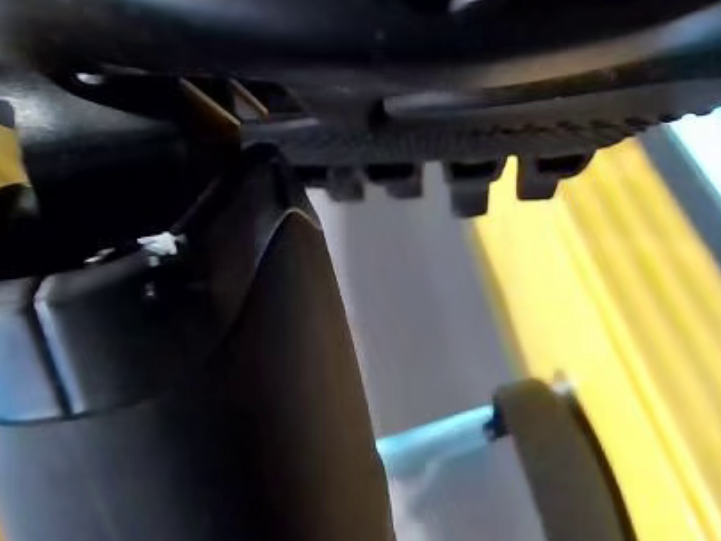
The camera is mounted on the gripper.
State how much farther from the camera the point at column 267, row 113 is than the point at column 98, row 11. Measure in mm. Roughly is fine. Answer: 20 millimeters
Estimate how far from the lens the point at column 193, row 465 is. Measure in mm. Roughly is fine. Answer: 67 millimeters
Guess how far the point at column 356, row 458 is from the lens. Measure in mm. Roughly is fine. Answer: 89 millimeters
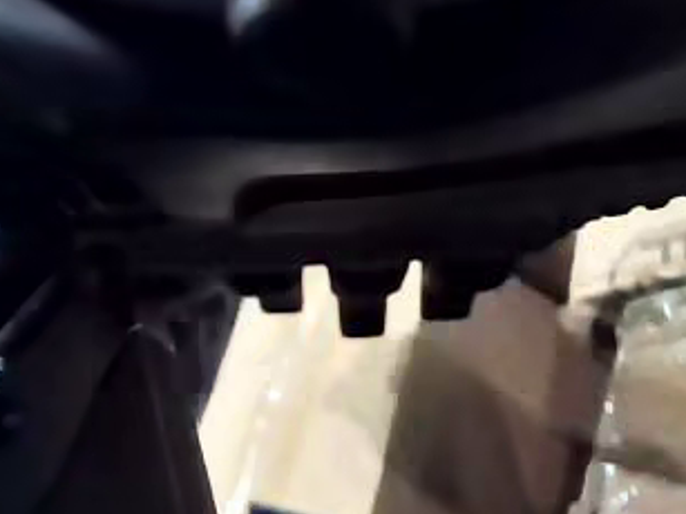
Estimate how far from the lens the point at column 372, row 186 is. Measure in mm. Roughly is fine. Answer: 63 millimeters
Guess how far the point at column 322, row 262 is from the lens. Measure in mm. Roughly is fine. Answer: 73 millimeters
